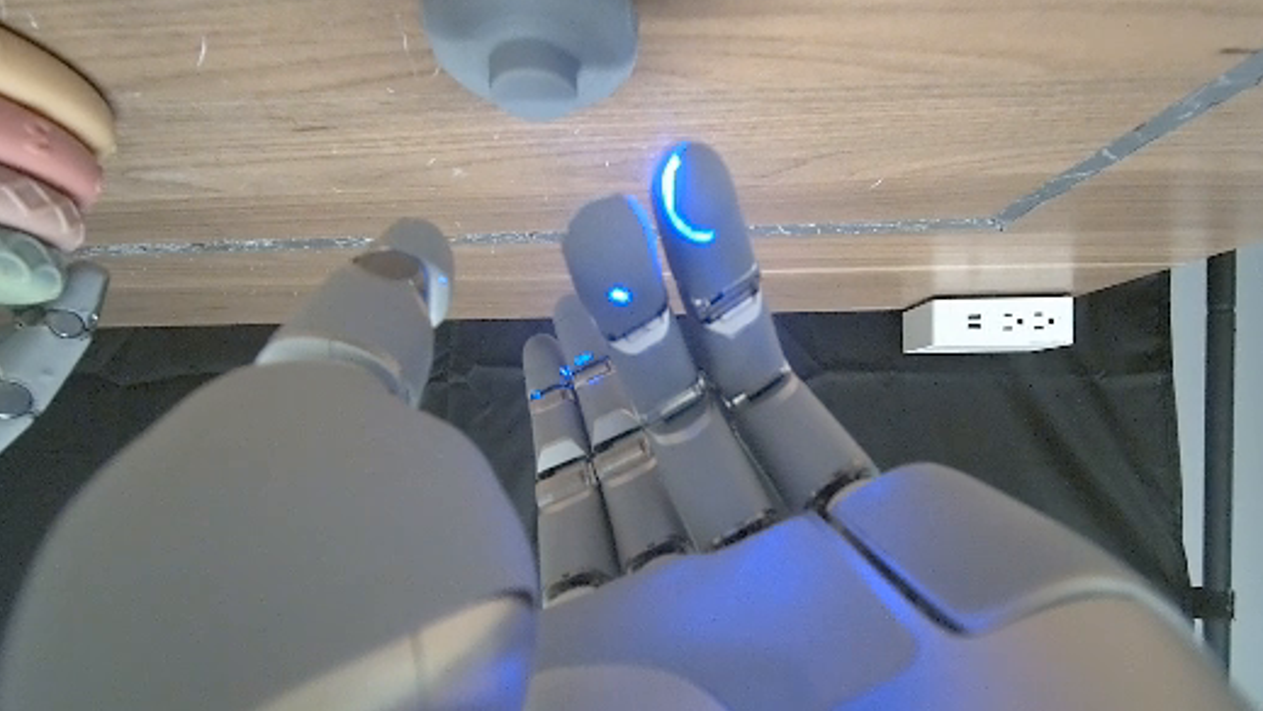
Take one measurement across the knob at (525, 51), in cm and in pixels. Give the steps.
Real size ≈ 5.8 cm
Edges: (431, 51), (638, 51)
Apparent size = 638 - 431 = 207 px
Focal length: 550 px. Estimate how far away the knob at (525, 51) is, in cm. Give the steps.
Depth = focal length × real size / apparent size = 550 × 5.8 / 207 = 15.4 cm
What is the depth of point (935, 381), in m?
0.606
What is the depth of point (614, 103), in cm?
21.0
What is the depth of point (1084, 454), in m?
0.574
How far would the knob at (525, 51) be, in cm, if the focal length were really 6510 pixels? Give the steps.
Depth = focal length × real size / apparent size = 6510 × 5.8 / 207 = 182.4 cm
